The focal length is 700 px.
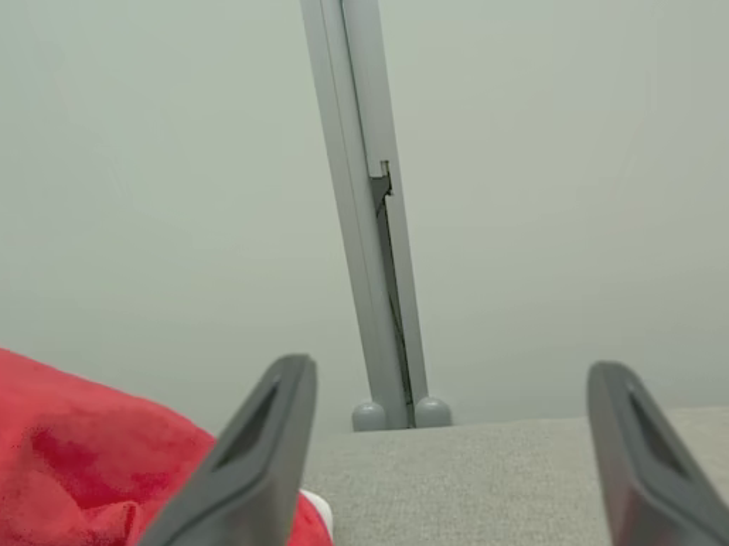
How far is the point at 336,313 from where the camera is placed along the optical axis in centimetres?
73.1

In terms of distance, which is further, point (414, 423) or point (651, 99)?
point (414, 423)

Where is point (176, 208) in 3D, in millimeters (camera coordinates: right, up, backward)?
(-186, 63, -732)

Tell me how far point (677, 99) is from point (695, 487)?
60.8 cm

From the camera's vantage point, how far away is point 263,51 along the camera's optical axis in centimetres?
67.0

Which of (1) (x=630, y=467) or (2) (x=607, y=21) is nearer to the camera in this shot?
(1) (x=630, y=467)

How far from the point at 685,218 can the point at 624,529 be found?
24.43 inches

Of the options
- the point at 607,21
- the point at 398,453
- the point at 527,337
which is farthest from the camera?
the point at 527,337

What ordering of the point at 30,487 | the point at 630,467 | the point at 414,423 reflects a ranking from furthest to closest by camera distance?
the point at 414,423 > the point at 30,487 > the point at 630,467

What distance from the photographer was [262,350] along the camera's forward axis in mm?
757

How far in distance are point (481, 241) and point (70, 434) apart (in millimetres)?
497

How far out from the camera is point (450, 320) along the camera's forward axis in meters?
0.71

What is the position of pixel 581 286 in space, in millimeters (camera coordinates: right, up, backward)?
(215, -12, -670)

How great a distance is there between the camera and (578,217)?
0.65 metres

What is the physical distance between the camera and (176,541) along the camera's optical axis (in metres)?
0.07

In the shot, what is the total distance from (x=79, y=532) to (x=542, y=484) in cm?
22.9

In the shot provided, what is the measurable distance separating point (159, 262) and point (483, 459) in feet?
1.53

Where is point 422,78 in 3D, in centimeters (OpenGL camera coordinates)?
(5.4, 17.7, -64.6)

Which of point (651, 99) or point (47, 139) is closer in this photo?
point (651, 99)

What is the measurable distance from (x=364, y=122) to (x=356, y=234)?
108 millimetres

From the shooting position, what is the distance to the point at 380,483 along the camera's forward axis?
0.39 m

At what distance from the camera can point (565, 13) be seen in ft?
1.98

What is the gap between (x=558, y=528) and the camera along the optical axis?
314 millimetres
